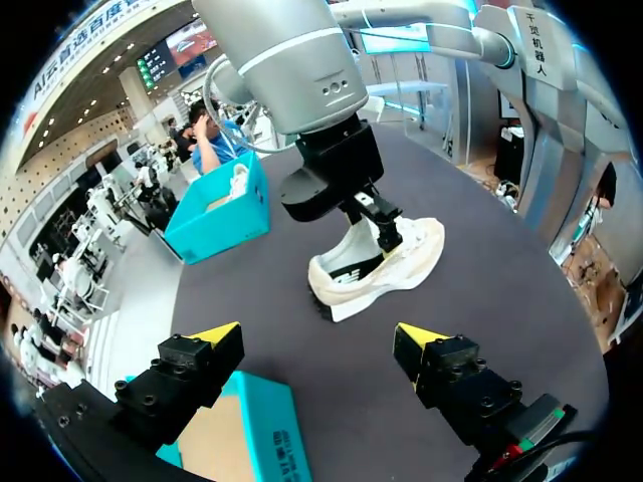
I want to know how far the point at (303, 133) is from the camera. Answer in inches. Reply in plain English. 7.0 in, roughly.
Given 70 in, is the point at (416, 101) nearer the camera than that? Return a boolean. False
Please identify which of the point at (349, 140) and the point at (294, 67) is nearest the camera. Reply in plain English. The point at (294, 67) sits closer.
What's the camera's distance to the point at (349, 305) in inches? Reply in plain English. It's 13.7 in away.
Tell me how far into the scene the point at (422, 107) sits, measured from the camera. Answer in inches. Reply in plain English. Estimated at 95.6 in.
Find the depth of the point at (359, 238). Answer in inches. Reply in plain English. It's roughly 14.3 in from the lens.
